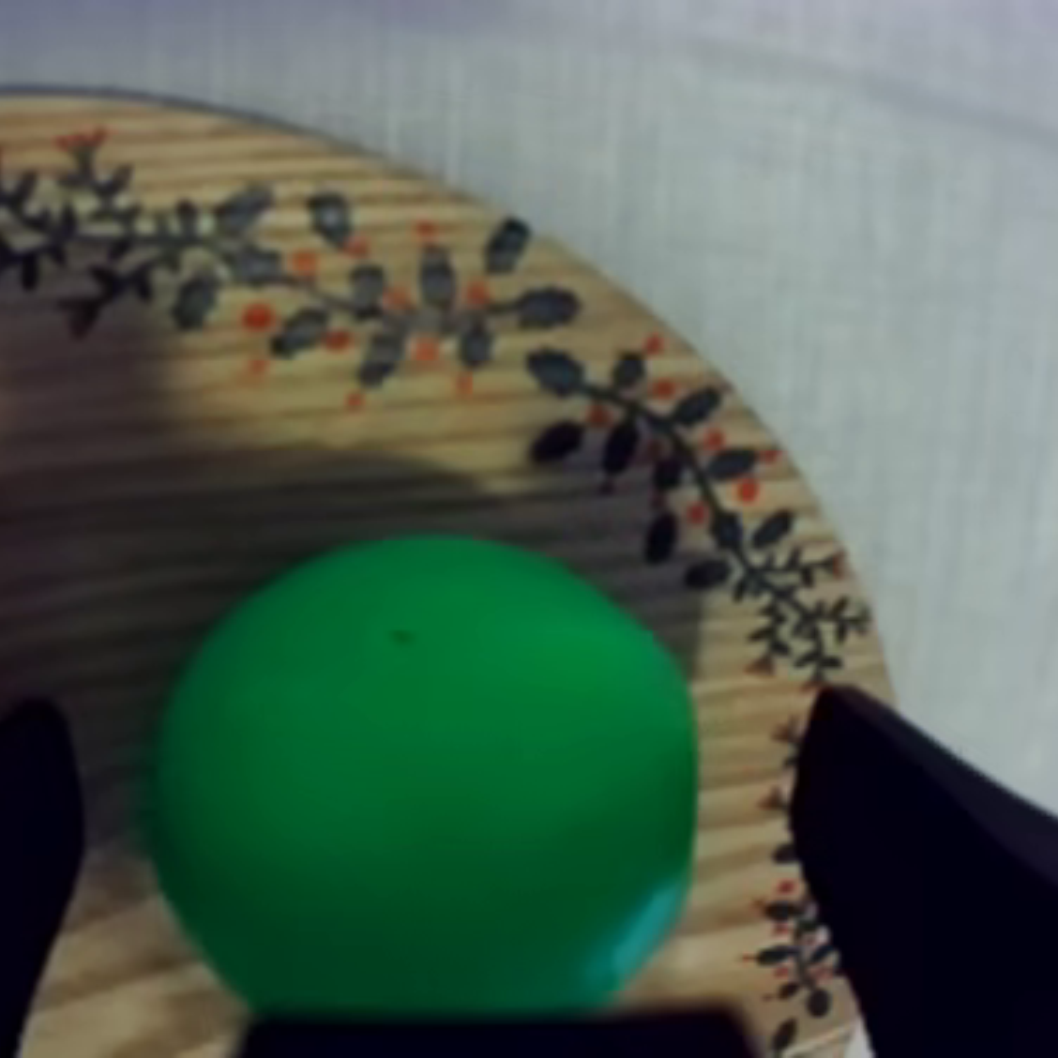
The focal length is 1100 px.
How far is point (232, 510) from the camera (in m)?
0.146
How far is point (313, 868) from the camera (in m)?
0.107
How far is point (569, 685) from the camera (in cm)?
11.4
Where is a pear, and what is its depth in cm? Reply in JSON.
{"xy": [429, 778], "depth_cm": 10.7}
